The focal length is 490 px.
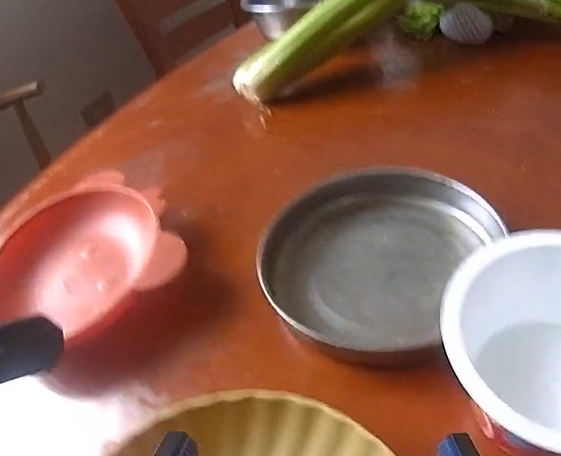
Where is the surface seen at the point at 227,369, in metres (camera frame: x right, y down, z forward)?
(-0.028, 0.072, 0.245)

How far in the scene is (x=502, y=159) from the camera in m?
0.344

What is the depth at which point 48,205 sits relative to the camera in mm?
355

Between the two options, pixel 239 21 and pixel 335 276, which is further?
pixel 239 21

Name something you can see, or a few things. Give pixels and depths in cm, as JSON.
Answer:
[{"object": "steel pan", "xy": [372, 263], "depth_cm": 28.1}]

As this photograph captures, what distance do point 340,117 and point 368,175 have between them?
0.132 meters

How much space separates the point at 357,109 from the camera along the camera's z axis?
434 millimetres

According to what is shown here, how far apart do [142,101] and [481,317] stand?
1.548 ft

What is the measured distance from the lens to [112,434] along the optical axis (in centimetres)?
22.6

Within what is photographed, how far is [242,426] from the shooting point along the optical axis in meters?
0.195

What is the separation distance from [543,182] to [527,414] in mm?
191

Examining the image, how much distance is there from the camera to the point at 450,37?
1.766 feet

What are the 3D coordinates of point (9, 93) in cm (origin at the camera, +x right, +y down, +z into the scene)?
(-56.9, -30.5, 90.3)

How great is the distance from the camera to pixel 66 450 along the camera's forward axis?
22.4 centimetres

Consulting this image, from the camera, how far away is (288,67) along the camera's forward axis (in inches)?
17.68

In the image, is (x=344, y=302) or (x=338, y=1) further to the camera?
(x=338, y=1)

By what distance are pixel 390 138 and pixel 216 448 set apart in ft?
0.916

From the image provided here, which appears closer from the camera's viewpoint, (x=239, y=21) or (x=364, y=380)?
(x=364, y=380)
